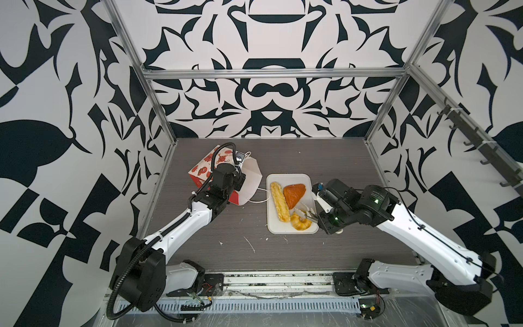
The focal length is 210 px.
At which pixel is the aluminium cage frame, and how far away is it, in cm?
(149, 74), 94.7 cm
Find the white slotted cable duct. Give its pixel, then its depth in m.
(163, 306), 0.711 m
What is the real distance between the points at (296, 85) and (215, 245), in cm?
82.6
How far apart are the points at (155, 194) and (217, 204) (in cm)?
60.8
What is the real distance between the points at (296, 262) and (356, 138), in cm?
82.7
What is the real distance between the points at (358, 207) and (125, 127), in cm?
91.1
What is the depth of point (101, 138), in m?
0.729
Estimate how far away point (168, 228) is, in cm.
47.4
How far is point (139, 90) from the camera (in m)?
0.979
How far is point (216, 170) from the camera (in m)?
0.622
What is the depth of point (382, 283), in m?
0.621
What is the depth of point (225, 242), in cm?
85.4
